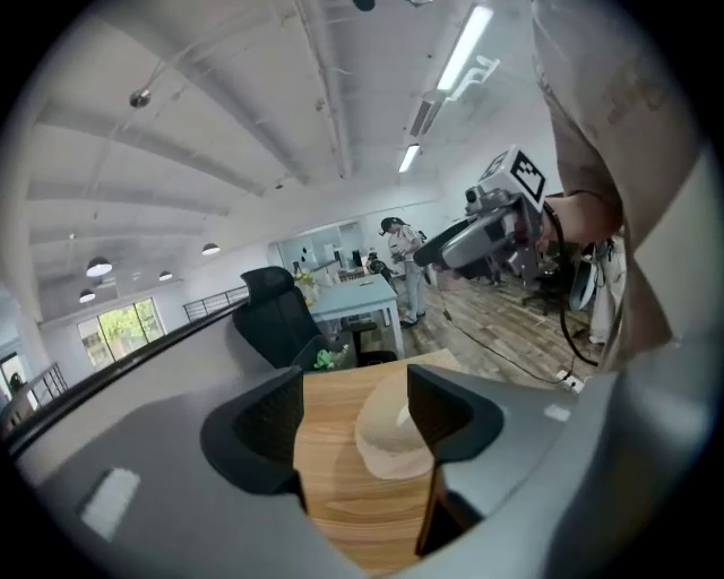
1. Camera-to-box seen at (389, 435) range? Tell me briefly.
About 0.8 ft.
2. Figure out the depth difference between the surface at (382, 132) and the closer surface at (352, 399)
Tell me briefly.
Something like 8.2 ft.
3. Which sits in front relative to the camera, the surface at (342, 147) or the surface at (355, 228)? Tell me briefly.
The surface at (342, 147), I think.
